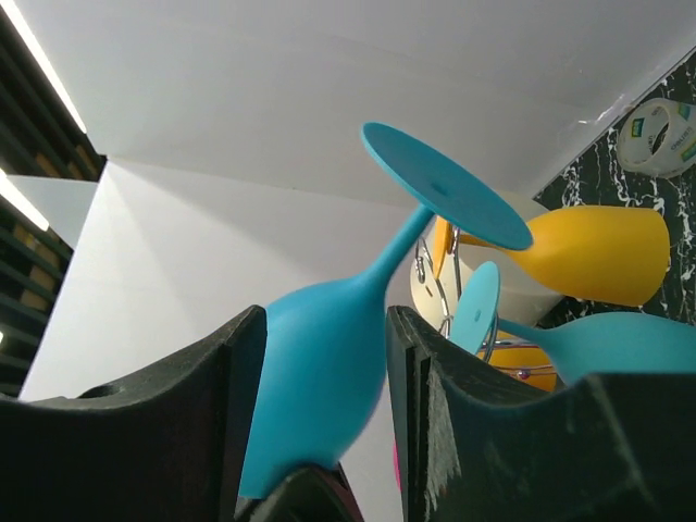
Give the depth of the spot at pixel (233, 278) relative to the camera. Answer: 92.1 cm
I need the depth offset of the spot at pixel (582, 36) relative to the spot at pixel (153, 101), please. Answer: -21.8 cm
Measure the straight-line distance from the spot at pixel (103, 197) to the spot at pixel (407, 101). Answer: 68.6 cm
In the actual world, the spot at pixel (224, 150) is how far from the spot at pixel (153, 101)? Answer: 16.4 cm
